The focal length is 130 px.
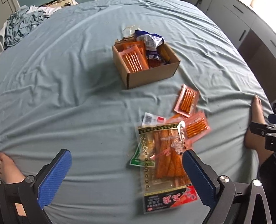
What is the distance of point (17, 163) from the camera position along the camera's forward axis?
27.4cm

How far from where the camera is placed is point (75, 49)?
46.9cm

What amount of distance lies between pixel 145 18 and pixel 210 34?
0.386 m

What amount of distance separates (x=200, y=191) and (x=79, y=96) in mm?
393

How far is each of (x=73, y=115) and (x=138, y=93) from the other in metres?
0.203

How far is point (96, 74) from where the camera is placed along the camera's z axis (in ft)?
1.394

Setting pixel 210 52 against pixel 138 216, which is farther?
pixel 210 52

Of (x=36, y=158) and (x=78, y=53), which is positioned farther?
(x=78, y=53)

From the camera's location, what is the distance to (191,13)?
704 mm

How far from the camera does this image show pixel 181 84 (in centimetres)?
43.7

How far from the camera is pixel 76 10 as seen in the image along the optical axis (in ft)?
2.093

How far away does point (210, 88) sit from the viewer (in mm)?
448

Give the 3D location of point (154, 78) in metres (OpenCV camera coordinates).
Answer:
(0.051, -0.105, 0.407)

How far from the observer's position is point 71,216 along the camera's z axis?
24.4 centimetres

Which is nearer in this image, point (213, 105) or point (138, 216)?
point (138, 216)

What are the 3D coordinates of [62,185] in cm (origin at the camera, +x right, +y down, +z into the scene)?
(-19.5, 19.7, 27.8)

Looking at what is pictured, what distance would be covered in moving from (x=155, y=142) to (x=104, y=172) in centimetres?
14.9

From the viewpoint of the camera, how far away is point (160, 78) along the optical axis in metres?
0.424

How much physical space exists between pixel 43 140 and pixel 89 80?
0.238 m

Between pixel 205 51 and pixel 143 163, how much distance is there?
0.542m

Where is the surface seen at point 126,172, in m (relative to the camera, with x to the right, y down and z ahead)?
(-0.027, 0.151, 0.314)
